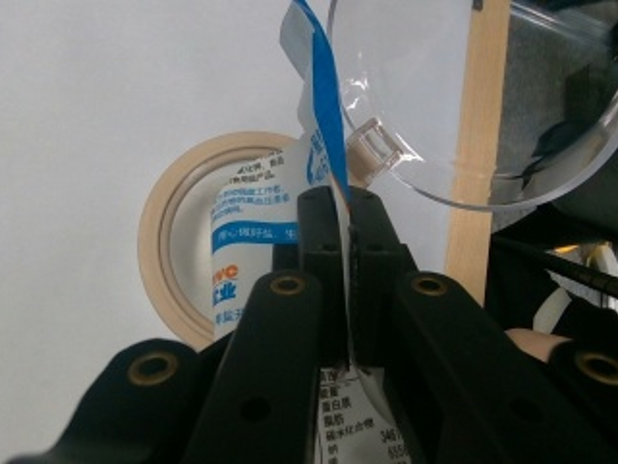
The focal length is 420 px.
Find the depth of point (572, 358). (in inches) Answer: 2.4 inches
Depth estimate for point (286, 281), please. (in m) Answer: 0.081 meters
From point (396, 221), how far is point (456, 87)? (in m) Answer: 0.108 meters
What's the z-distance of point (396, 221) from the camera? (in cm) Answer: 25.8 centimeters
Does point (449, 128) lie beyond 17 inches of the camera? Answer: no
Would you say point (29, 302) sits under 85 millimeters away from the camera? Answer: no
